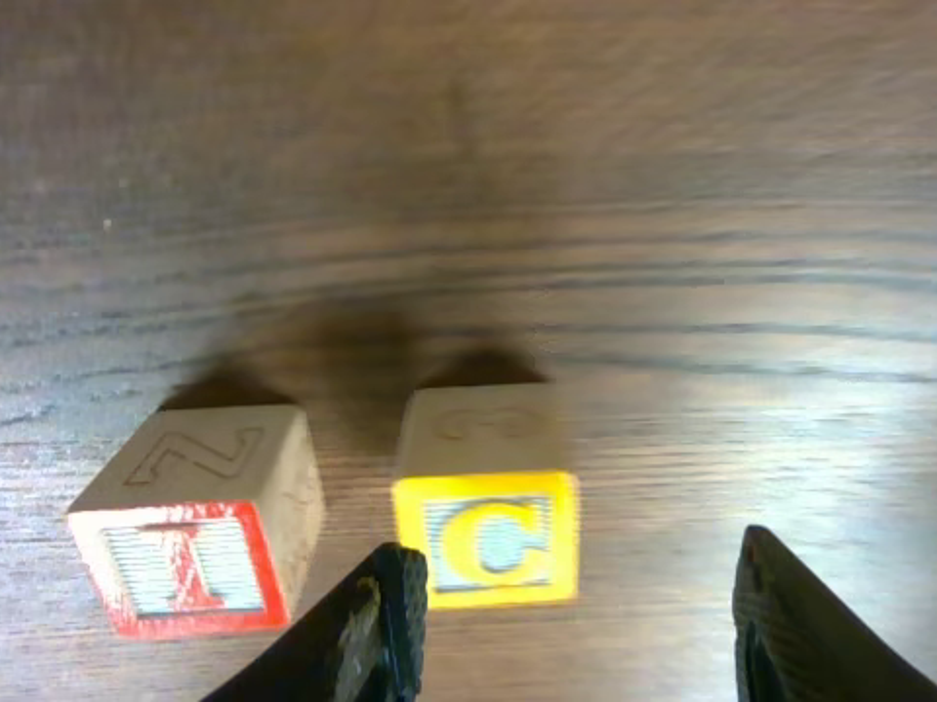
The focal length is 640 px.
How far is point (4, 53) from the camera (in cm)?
9.7
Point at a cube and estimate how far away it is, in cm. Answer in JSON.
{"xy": [194, 517], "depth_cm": 10.2}
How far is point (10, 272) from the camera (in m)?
0.111
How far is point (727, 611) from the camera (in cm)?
7.7
